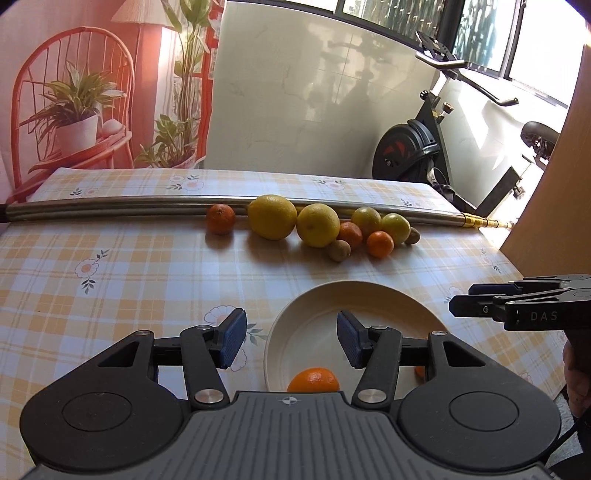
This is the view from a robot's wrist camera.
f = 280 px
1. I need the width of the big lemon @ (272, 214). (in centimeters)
6.1
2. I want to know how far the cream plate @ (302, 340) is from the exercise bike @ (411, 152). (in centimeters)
123.6
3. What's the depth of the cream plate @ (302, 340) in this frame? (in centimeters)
23.9
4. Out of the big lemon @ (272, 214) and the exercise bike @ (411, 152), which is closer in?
big lemon
